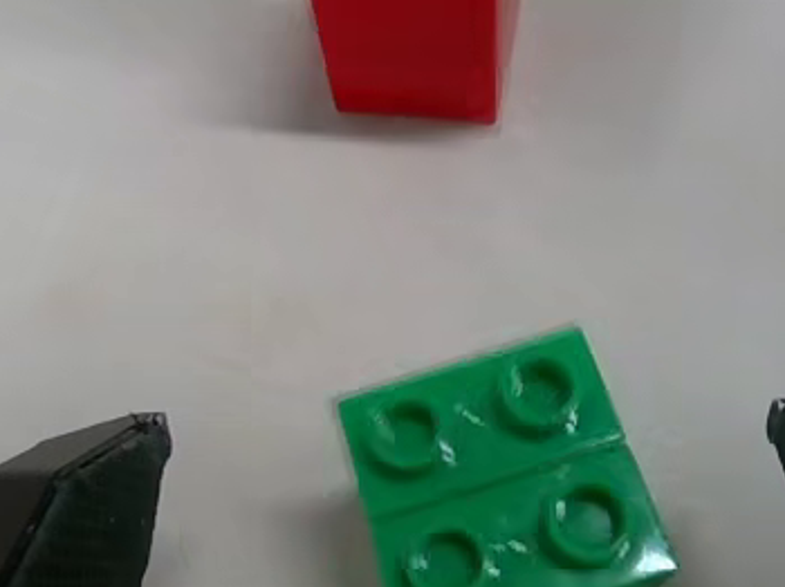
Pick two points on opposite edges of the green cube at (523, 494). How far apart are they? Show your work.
Physical span ≈ 3.2 cm
Opposite edges: (376, 540), (633, 461)
Span in the image = √((633 - 376)² + (540 - 461)²) = 269 px
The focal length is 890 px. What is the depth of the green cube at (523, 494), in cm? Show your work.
Depth = focal length · physical span / span in the image = 890 · 3.2 / 269 = 10.6 cm
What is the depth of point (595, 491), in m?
0.10
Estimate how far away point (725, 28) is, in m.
0.16
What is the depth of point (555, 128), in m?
0.15
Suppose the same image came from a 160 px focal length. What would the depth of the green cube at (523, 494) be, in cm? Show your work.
Depth = focal length · physical span / span in the image = 160 · 3.2 / 269 = 1.9 cm
